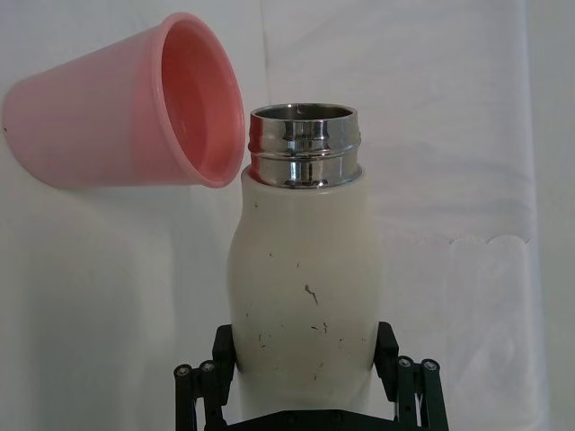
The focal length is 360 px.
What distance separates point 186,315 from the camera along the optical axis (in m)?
0.26

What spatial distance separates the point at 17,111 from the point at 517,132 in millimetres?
428

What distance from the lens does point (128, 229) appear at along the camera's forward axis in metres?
0.21

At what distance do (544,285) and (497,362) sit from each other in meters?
0.10

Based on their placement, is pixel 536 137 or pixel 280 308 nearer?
pixel 280 308

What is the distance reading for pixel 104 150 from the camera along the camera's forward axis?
0.13 meters

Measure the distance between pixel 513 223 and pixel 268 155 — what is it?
0.37 m

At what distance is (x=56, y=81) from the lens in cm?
13.3

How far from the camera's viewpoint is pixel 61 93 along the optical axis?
130mm

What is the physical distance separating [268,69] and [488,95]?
0.27 meters

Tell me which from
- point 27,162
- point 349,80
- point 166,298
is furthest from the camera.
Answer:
point 349,80

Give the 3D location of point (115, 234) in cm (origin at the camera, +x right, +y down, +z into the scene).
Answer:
(-9.8, 0.8, 19.8)

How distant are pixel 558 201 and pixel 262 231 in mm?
419

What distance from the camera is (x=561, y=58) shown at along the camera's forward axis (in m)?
0.38

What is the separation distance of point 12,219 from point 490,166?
416 mm

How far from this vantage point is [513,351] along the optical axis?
39.2 cm

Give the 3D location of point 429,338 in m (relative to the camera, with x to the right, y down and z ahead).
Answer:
(0.166, 0.139, 0.419)

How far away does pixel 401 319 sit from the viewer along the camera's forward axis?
1.403 feet

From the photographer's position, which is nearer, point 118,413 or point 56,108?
point 56,108

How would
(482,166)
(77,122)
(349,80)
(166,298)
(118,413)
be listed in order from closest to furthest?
(77,122)
(118,413)
(166,298)
(482,166)
(349,80)

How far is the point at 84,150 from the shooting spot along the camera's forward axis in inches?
5.24

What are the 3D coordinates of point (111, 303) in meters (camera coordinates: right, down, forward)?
(-0.098, 0.045, 0.192)

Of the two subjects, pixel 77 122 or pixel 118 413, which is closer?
pixel 77 122
